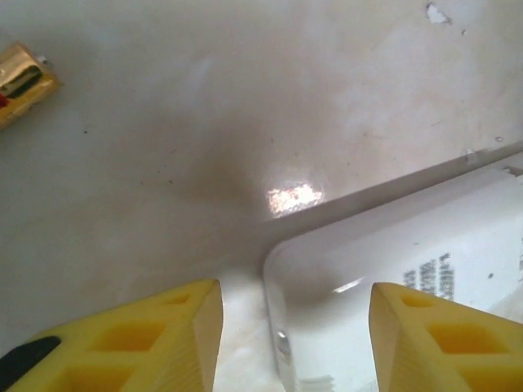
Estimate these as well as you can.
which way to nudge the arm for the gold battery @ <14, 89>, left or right Hmm, left.
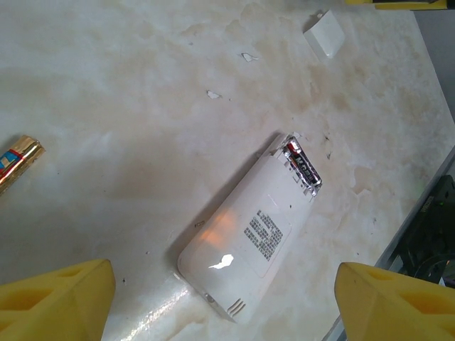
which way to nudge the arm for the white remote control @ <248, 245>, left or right Hmm, right.
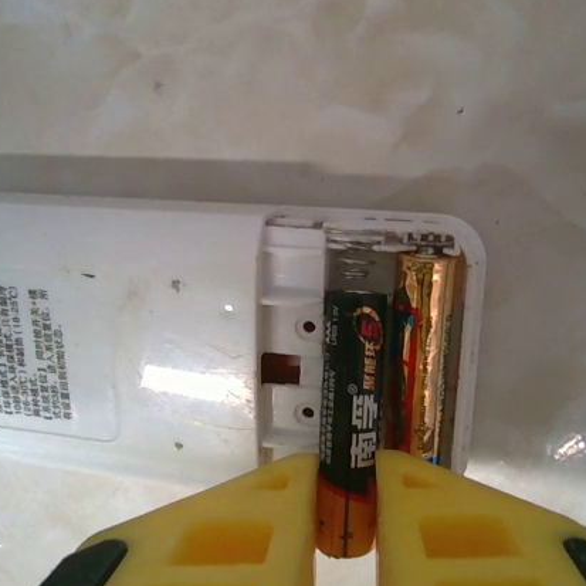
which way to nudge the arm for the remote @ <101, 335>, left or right Hmm, left.
